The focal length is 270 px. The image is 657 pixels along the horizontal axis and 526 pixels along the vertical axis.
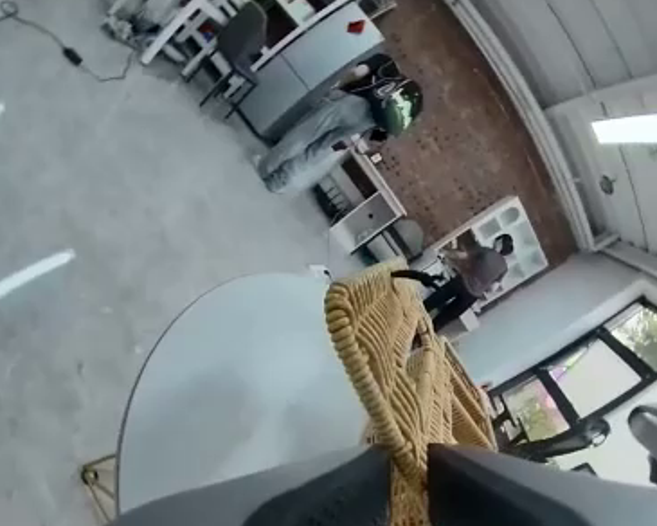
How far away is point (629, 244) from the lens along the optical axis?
6.340ft

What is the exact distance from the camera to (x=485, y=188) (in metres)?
2.835

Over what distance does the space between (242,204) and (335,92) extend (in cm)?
100.8

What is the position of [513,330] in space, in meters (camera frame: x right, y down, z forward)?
(2.100, 0.741, 2.548)

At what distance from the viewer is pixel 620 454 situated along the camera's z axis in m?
0.942

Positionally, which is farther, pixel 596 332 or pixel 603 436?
pixel 596 332

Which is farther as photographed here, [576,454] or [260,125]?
[260,125]

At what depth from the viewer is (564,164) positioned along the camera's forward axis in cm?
216.3

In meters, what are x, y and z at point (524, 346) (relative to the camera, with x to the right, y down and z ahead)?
(2.040, 0.854, 2.260)

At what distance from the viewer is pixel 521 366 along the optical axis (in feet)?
7.389

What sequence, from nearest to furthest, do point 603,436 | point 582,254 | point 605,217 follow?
point 603,436, point 605,217, point 582,254

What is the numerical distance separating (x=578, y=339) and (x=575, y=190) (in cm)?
169.5

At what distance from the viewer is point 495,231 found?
2692 mm

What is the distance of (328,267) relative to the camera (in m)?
2.256

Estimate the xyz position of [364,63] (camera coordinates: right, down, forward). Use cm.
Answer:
(18.2, -145.8, 181.0)

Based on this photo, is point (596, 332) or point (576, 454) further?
point (596, 332)

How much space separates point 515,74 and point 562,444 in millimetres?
3296

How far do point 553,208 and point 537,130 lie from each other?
3.340ft

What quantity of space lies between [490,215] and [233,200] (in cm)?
252.7

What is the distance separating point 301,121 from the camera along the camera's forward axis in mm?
2008

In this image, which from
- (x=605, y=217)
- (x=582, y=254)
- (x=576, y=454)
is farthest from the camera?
(x=582, y=254)

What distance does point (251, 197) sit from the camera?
1.942 meters

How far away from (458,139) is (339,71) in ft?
4.787
